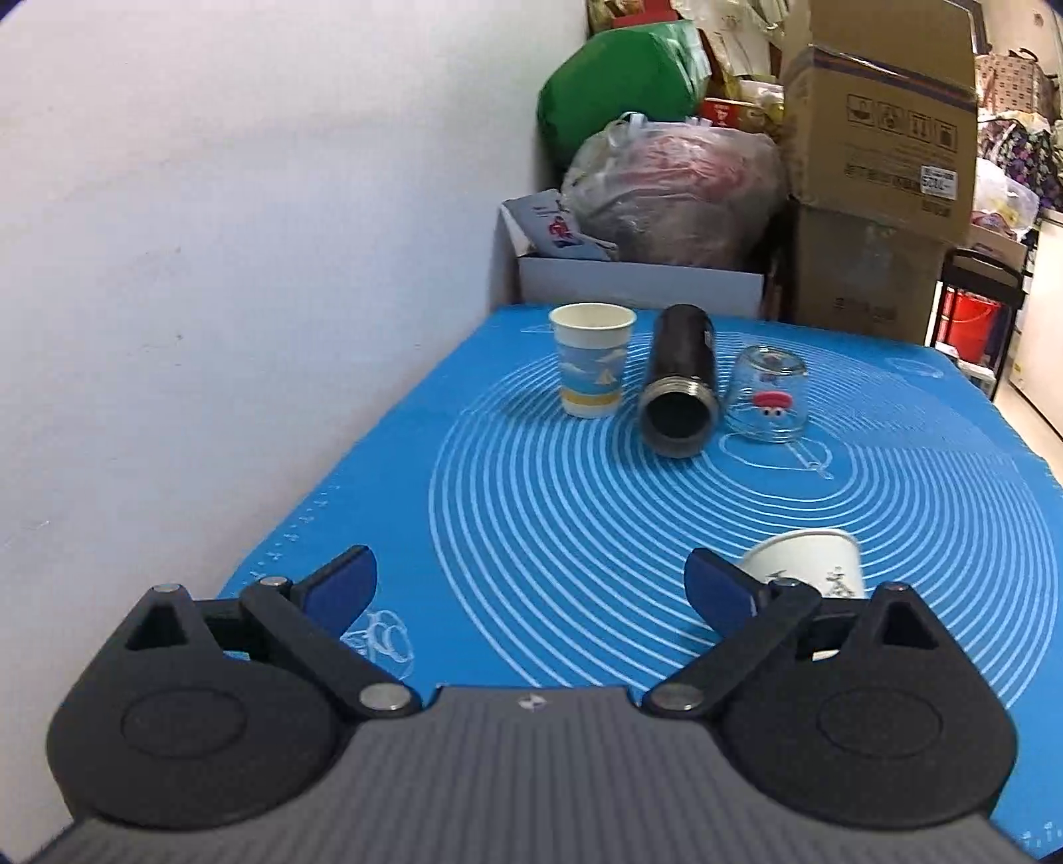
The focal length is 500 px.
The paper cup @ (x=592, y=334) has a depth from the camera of 0.388 m.
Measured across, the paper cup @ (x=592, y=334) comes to 0.057 m.
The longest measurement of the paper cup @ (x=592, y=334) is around 0.103 m.
